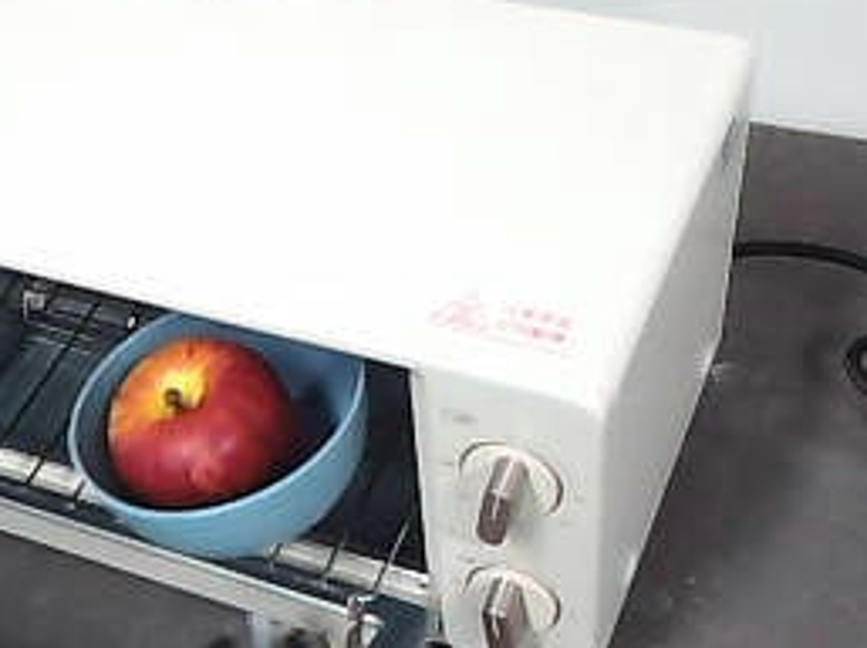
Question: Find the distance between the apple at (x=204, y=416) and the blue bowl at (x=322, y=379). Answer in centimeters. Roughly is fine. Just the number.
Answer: 6

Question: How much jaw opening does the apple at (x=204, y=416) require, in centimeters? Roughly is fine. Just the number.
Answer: 7

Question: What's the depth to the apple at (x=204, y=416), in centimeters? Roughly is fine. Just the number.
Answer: 58

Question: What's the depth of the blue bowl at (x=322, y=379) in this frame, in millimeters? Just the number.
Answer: 609

